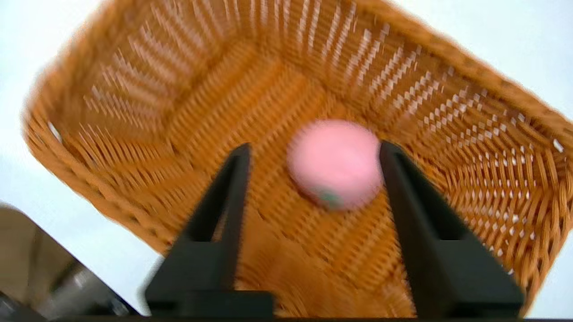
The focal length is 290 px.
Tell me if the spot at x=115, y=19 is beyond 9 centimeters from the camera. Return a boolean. True
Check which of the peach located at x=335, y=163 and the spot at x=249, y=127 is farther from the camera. I think the spot at x=249, y=127.
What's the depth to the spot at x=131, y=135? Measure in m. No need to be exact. Somewhere near 0.23 meters.
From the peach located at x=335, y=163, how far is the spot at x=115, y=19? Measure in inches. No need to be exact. The distance is about 7 inches.
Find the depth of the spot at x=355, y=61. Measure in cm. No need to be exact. 23 centimeters from the camera.
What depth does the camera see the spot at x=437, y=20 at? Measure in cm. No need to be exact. I'd say 29 centimeters.
